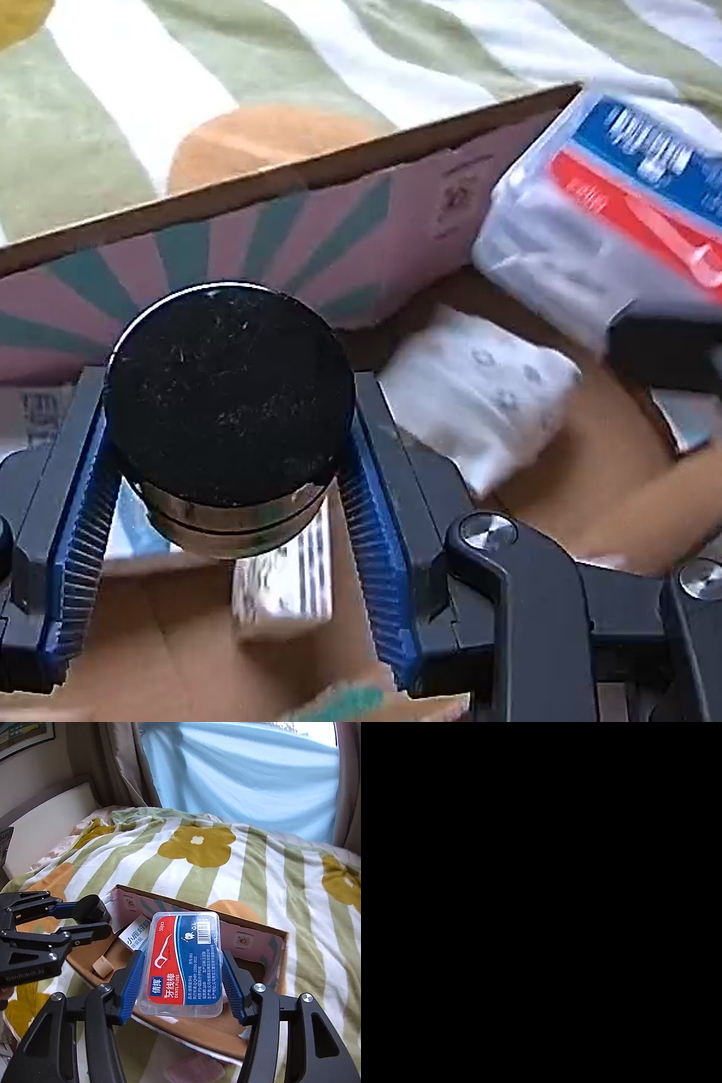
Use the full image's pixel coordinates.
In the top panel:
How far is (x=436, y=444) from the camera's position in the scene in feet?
0.900

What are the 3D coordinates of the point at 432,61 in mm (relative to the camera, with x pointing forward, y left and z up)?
(452, -50, 190)

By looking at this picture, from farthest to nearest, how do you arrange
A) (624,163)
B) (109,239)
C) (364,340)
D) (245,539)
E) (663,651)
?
(364,340)
(109,239)
(624,163)
(245,539)
(663,651)

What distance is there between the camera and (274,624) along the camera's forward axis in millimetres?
229

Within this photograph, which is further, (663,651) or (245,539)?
(245,539)

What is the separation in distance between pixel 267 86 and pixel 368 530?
0.338 m

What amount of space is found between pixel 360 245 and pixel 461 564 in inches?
7.95

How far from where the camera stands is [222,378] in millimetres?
100

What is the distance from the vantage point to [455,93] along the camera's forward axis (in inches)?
15.99

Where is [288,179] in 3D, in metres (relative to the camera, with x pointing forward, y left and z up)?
(0.236, 0.023, 0.059)

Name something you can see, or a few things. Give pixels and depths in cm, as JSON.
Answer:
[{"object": "open pink cardboard box", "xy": [110, 252], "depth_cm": 22.0}, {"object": "white packet", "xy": [471, 403], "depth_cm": 27.3}, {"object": "floss case", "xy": [652, 215], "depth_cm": 13.6}, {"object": "black lid", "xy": [230, 403], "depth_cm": 9.9}]

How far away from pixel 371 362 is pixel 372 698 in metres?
0.149

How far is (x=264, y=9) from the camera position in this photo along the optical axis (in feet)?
1.373

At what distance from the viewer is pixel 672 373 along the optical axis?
0.130m

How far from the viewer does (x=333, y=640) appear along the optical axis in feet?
0.845

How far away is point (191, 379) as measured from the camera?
0.325ft

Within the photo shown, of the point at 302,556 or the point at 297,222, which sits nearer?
the point at 302,556

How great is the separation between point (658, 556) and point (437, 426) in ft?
0.345
